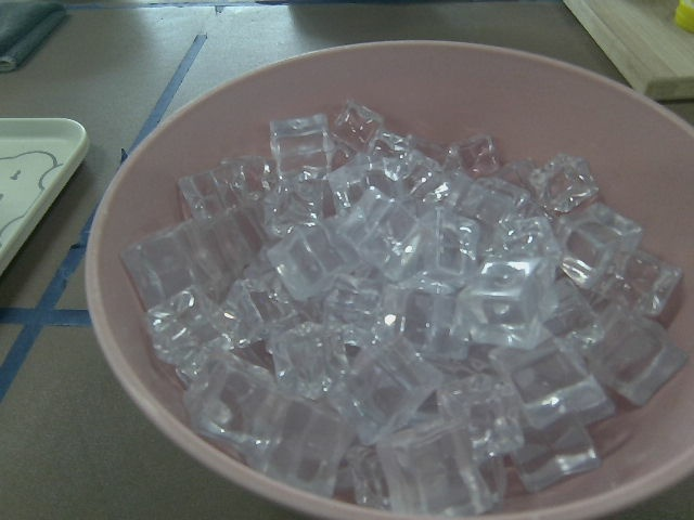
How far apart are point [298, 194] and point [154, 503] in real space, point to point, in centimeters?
Estimated: 13 centimeters.

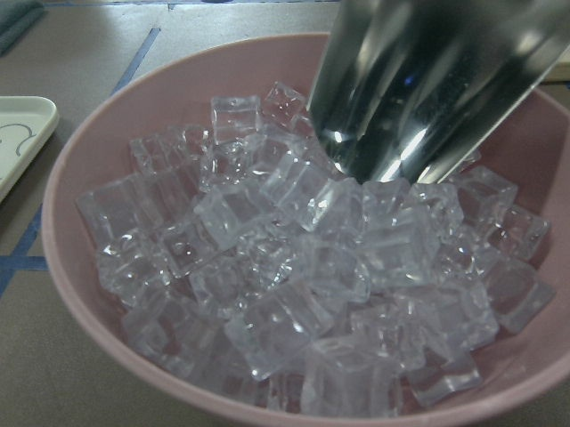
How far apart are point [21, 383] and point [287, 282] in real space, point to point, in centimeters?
Estimated: 14 centimeters.

